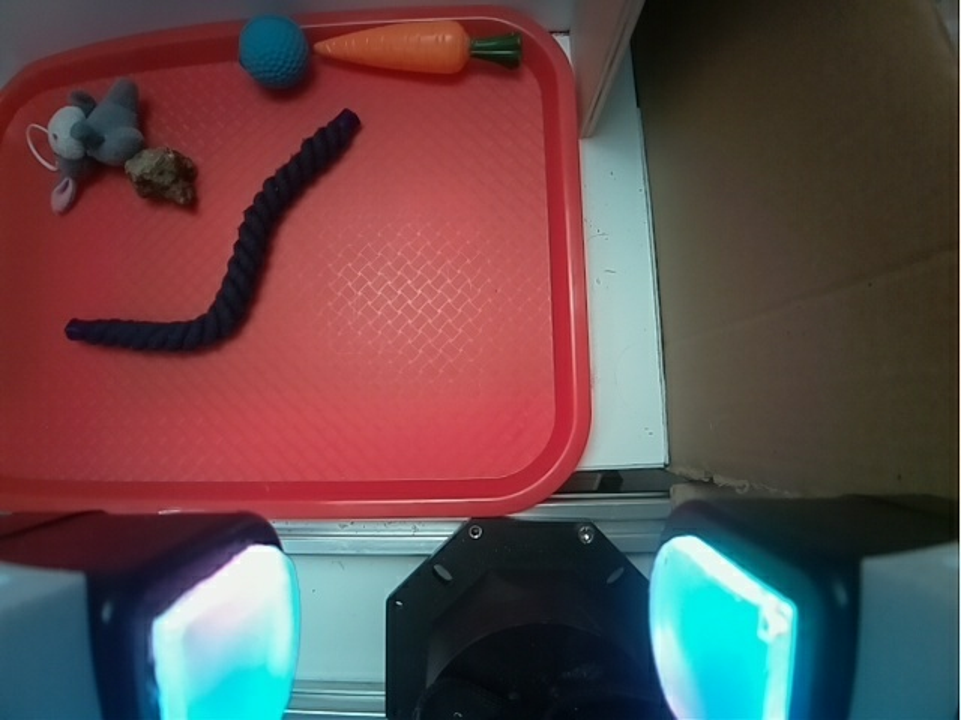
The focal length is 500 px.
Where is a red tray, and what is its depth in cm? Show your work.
Location: (451, 465)
Endpoints: (287, 96), (297, 517)
Span in the image = sqrt((297 - 287)^2 + (517 - 96)^2) = 421 px
Real span ≈ 25.6 cm
Distance = focal length * real span / span in the image = 500 * 25.6 / 421 = 30.4 cm
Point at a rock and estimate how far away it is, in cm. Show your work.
Location: (159, 174)
Endpoints: (125, 166), (194, 181)
Span in the image = sqrt((194 - 125)^2 + (181 - 166)^2) = 71 px
Real span ≈ 3.8 cm
Distance = focal length * real span / span in the image = 500 * 3.8 / 71 = 26.8 cm
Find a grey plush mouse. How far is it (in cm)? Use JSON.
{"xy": [93, 131], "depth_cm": 27.8}
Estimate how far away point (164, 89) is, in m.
0.305
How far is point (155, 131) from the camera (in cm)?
30.2
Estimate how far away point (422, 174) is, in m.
0.295
